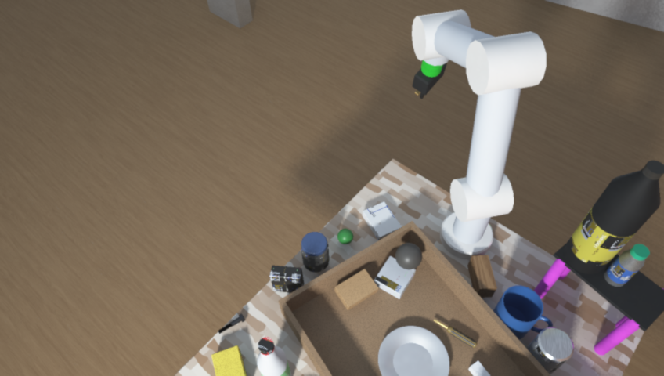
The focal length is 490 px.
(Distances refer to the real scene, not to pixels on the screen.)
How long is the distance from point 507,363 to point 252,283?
49.62 inches

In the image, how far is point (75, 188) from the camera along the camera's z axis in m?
2.472

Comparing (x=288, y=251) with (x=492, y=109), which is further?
(x=288, y=251)

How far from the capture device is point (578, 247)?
1.021 meters

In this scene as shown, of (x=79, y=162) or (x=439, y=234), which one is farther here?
(x=79, y=162)

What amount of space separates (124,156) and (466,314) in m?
2.050

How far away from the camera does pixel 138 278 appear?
216.7cm

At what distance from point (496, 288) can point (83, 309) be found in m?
1.719

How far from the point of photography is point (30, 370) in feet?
6.363

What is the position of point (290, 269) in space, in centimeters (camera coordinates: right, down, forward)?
(-10.1, 19.8, 118.9)

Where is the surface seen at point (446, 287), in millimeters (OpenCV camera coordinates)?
(290, 251, 1243)

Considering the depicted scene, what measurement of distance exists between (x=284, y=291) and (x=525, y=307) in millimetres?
588

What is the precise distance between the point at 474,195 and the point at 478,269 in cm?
21.1

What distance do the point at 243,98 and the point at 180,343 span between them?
4.690 feet

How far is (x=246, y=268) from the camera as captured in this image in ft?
7.171

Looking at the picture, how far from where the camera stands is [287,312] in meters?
1.136

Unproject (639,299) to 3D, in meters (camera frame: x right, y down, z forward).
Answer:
(0.637, 0.231, 1.018)

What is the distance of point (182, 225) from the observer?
2.325 metres

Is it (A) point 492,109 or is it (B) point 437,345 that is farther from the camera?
(B) point 437,345

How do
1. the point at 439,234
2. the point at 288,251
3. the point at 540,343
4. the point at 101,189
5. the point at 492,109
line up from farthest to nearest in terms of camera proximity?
the point at 101,189
the point at 288,251
the point at 439,234
the point at 540,343
the point at 492,109

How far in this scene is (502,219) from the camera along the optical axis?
230.8cm

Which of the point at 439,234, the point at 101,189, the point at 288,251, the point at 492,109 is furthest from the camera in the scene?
the point at 101,189

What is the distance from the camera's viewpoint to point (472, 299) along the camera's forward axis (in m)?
1.162
